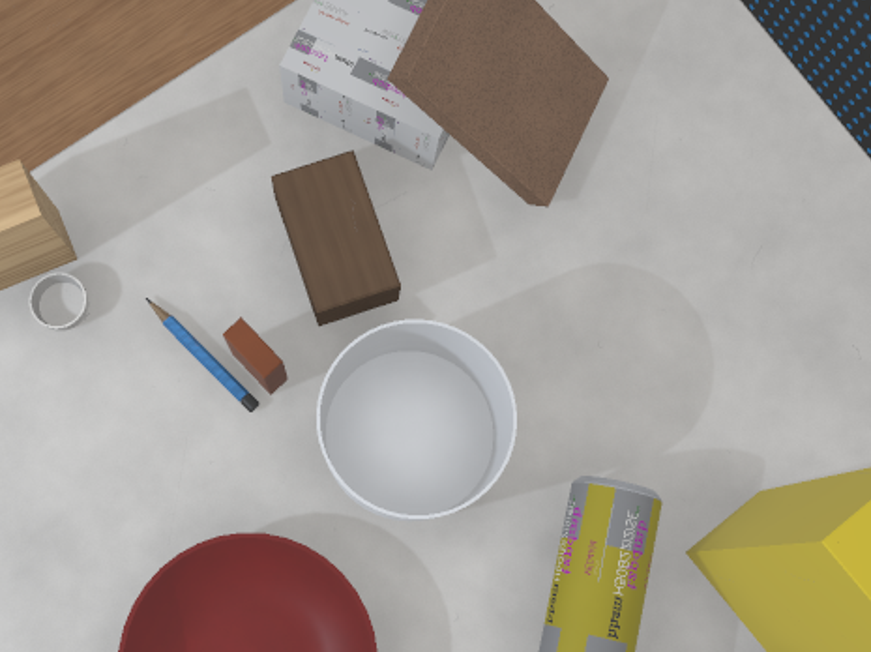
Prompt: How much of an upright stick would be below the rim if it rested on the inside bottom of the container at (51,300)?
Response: 1.4 centimeters

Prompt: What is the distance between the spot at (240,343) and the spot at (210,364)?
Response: 6.4 centimeters

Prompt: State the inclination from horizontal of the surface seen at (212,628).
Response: 0 deg

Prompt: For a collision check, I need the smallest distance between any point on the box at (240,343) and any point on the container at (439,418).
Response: 2.7 centimeters

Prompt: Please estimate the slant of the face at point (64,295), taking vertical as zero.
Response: 89 deg

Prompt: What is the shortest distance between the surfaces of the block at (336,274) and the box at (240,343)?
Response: 3.6 centimeters

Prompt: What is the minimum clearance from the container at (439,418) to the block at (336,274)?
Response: 2.7 centimeters

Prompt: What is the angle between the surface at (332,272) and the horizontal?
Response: 0 deg

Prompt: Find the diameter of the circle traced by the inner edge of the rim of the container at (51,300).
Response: 3.3 centimeters

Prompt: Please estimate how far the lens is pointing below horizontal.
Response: 78 deg

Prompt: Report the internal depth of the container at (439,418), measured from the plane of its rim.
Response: 7.7 centimeters

